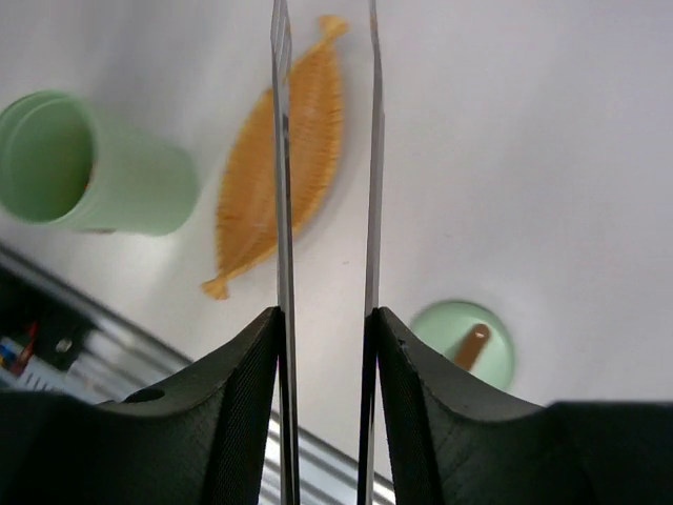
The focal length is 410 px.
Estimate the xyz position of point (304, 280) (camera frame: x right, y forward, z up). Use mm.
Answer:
(-34, 442, -26)

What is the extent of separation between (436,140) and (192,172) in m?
0.266

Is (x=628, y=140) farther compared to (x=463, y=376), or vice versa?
(x=628, y=140)

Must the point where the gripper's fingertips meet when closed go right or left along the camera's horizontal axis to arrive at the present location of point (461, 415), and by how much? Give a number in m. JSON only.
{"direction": "right", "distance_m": 0.022}

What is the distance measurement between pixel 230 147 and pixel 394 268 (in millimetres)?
223

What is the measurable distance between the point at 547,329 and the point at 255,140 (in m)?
0.353

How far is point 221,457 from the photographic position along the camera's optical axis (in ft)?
0.219

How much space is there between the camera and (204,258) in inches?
18.06

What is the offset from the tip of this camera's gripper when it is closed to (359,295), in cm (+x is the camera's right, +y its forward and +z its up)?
(2.8, 28.4, -2.1)

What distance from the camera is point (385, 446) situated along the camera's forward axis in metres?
0.428

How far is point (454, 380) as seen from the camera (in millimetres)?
84

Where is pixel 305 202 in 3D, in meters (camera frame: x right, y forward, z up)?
(-0.031, 0.419, 0.054)

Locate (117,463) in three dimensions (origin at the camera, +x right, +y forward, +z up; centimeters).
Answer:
(-2.2, 4.2, -2.1)

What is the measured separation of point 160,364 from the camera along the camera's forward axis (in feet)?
1.529

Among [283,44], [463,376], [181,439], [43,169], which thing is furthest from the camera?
[283,44]

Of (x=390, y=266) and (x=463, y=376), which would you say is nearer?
(x=463, y=376)

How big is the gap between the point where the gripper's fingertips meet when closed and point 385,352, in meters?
0.039

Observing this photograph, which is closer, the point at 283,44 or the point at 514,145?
the point at 514,145

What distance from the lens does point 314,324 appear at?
440 mm

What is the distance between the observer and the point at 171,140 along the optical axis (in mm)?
464

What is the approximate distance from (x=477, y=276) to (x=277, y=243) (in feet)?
0.673

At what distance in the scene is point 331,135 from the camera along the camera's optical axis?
40.9 centimetres

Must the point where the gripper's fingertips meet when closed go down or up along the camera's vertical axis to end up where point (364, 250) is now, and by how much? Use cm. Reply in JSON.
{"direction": "up", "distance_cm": 2.6}

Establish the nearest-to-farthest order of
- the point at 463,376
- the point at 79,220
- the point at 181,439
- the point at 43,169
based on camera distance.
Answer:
the point at 181,439
the point at 463,376
the point at 79,220
the point at 43,169

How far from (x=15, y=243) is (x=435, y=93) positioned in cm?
52.1

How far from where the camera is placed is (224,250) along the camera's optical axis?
413mm

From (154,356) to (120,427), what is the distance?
47.4 cm
